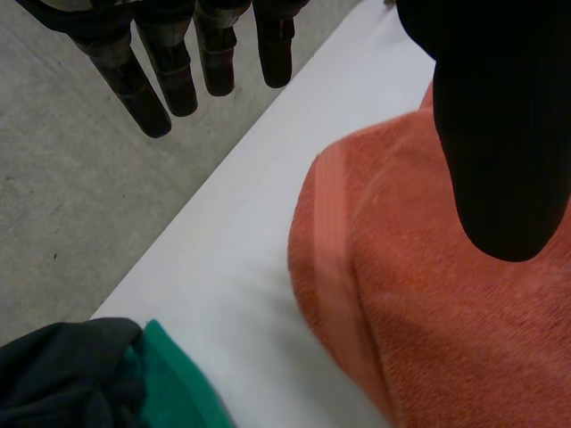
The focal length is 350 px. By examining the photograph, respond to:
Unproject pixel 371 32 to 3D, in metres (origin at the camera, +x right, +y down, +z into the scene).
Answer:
(0.157, -0.340, 0.640)

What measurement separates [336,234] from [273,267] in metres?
0.087

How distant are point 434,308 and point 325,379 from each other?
0.089 meters

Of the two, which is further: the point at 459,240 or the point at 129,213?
the point at 129,213

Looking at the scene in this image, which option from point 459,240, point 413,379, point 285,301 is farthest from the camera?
point 285,301

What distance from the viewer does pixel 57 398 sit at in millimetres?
224

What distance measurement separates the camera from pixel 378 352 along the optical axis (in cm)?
21.0

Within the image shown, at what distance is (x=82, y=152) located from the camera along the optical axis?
51.7 cm

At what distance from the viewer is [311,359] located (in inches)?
9.89

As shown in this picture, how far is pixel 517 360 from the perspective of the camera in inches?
6.65

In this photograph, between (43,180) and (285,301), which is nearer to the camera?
(285,301)

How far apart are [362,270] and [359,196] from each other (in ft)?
0.265

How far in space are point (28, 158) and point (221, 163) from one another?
0.294m

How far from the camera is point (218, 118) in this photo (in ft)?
2.140

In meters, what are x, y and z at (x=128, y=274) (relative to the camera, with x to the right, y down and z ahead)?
(-0.256, 0.093, 0.567)

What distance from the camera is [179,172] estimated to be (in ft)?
2.018

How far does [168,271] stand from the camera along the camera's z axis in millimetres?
478

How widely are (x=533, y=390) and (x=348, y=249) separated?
0.137 m

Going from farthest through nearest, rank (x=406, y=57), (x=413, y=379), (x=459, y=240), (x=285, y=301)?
1. (x=406, y=57)
2. (x=285, y=301)
3. (x=459, y=240)
4. (x=413, y=379)

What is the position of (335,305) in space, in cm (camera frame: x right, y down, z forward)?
(3.4, 6.2, 24.6)

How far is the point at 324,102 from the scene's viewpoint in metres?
0.550

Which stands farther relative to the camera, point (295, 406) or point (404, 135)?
point (404, 135)

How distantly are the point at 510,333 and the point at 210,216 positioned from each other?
0.414 meters
